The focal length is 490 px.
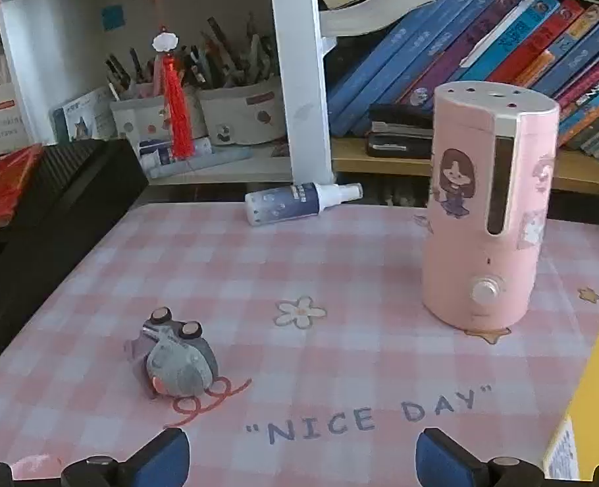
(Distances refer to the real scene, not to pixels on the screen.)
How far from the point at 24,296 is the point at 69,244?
85mm

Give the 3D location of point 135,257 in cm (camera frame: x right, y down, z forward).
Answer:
(-16.5, 1.2, 47.8)

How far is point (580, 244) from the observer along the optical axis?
43.8cm

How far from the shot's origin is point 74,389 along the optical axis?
0.33 metres

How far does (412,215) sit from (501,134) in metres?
0.24

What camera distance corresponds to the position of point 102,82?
0.79m

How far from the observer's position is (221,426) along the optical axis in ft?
0.95

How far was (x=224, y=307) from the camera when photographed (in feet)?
1.29

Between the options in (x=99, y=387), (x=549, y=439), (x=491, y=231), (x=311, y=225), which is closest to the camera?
(x=549, y=439)

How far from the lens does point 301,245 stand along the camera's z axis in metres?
0.47

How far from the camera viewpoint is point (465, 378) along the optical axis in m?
0.31

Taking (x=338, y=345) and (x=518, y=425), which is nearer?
(x=518, y=425)

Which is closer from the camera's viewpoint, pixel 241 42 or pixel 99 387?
pixel 99 387

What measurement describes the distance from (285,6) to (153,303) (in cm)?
30.4

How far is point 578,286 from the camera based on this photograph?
15.01 inches

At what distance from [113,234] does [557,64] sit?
1.773 ft

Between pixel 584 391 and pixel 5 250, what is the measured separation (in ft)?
1.66

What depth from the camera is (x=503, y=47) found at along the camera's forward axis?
493 millimetres

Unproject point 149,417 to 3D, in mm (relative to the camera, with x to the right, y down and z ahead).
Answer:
(-100, 112, 299)

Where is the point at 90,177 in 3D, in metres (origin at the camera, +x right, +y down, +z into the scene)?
(-0.239, -0.082, 0.531)

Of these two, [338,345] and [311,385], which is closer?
[311,385]

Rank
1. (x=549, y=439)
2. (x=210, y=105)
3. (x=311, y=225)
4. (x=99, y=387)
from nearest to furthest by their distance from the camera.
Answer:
(x=549, y=439) < (x=99, y=387) < (x=311, y=225) < (x=210, y=105)

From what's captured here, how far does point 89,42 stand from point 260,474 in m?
0.78
